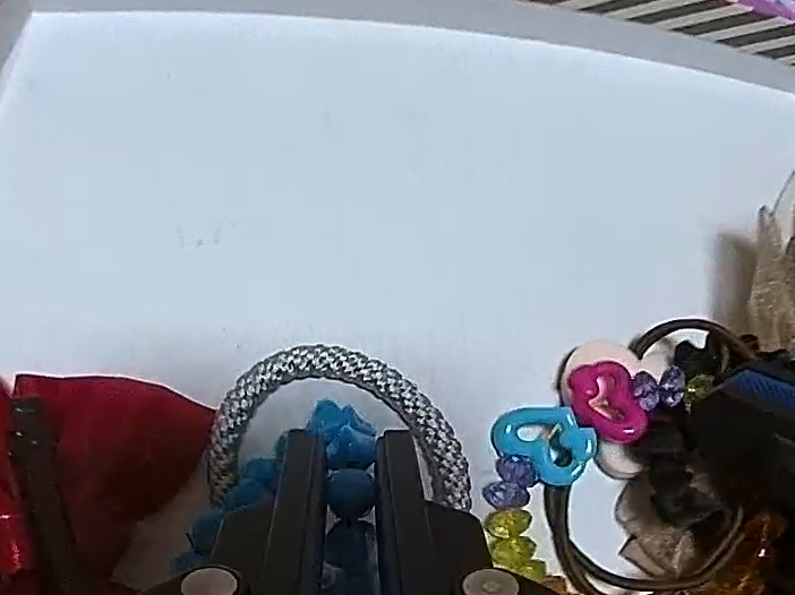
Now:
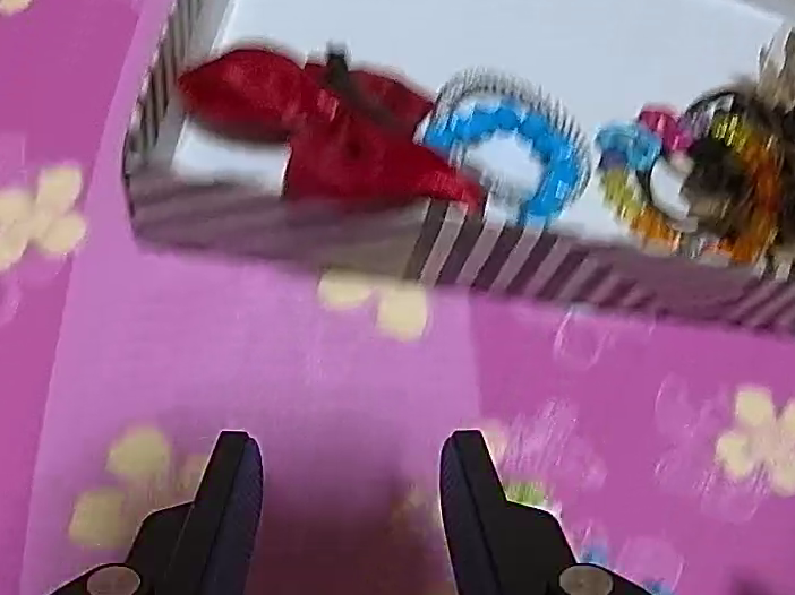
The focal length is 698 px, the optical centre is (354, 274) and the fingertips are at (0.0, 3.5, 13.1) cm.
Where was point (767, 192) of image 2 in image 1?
[759, 545]
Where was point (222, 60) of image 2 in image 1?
out of view
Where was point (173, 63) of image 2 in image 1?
out of view
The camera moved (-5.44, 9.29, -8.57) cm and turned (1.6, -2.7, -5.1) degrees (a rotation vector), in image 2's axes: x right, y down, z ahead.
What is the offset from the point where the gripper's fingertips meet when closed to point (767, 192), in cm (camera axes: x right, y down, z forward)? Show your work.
Match in image 1: (759, 545)
Lens distortion: too large to triangulate
Estimated depth ≈ 20.5 cm
Right of the camera ≈ 13.9 cm
Down from the camera ≈ -2.8 cm
Offset = (right, down, depth) − fingertips = (13.9, -2.8, 20.5) − (0.0, 3.5, 13.1) = (13.9, -6.3, 7.4) cm
Between the fingers? no
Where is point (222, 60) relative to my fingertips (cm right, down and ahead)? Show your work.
Match in image 1: out of view, so can't triangulate
Estimated depth ≈ 20.3 cm
Right of the camera ≈ -4.0 cm
Down from the camera ≈ -6.5 cm
Offset = (right, down, depth) − fingertips = (-4.0, -6.5, 20.3) − (0.0, 3.5, 13.1) = (-4.0, -10.0, 7.2) cm
Between the fingers? no
